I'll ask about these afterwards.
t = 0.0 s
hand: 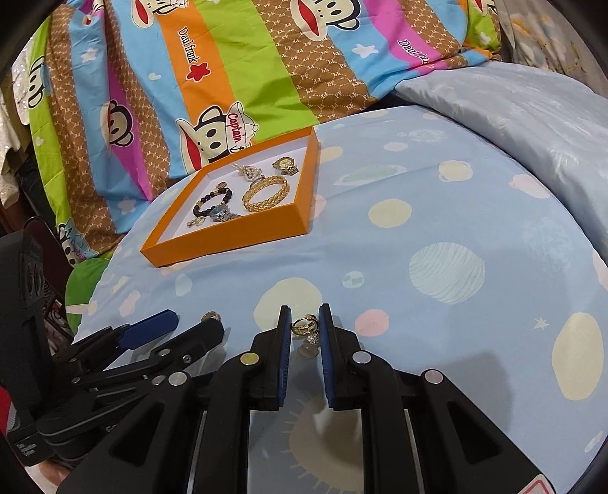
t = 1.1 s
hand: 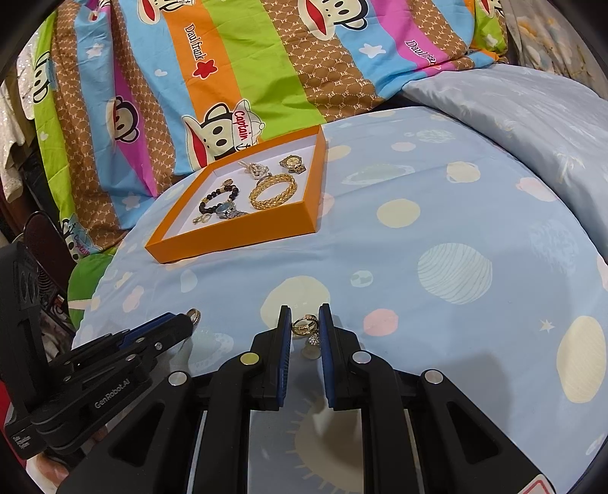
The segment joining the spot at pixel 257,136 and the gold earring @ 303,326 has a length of 0.497 m.
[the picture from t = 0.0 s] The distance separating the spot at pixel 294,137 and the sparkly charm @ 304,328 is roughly 0.290 m.
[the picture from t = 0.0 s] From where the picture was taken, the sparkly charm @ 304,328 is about 0.130 m away.
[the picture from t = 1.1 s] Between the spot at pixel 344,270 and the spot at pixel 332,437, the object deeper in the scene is the spot at pixel 344,270.
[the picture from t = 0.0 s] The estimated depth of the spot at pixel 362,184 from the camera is 0.214 m.
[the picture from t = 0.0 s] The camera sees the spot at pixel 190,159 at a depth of 0.524 m.
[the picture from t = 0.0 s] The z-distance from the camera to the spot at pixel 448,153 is 0.204 m.
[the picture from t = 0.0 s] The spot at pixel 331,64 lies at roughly 0.420 m from the camera.
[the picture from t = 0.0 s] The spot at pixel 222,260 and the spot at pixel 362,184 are 0.149 m apart.
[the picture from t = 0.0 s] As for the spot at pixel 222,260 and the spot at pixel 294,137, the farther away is the spot at pixel 294,137.
